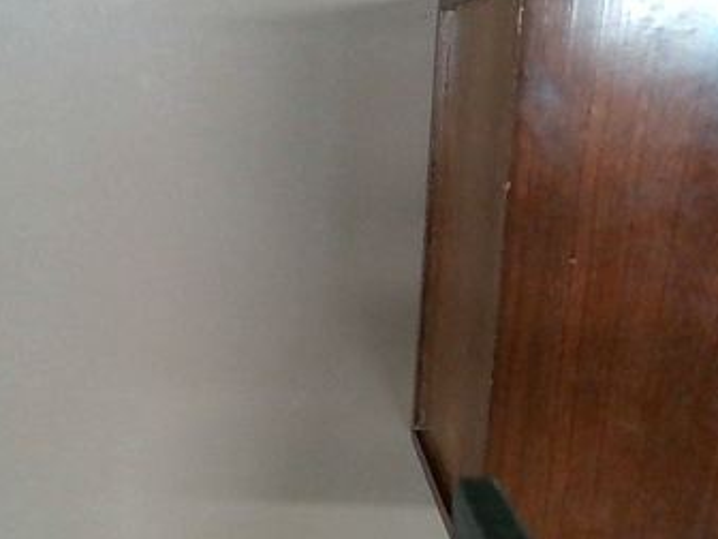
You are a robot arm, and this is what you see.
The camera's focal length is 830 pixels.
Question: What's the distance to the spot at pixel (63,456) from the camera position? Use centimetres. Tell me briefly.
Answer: About 66.2 cm.

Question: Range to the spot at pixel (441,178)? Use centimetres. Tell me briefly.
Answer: Its depth is about 59.1 cm.

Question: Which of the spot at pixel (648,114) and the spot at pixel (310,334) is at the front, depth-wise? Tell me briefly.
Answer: Should be the spot at pixel (648,114).

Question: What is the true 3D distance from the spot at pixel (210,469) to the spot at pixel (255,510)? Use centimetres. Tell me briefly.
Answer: Roughly 5.1 cm.

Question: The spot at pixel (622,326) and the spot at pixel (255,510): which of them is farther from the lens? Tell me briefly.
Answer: Looks like the spot at pixel (255,510).

